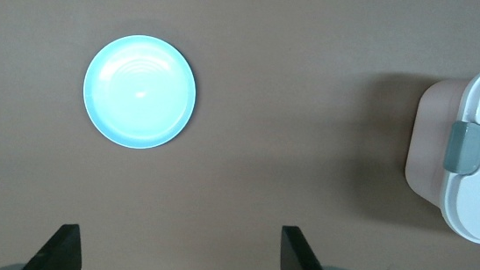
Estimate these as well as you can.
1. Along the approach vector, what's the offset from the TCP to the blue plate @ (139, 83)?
41.2 cm
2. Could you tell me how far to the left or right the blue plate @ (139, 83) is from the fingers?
left 9.4 cm
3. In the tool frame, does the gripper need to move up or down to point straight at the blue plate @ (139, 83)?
up
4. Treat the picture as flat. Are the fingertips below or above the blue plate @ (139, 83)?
below
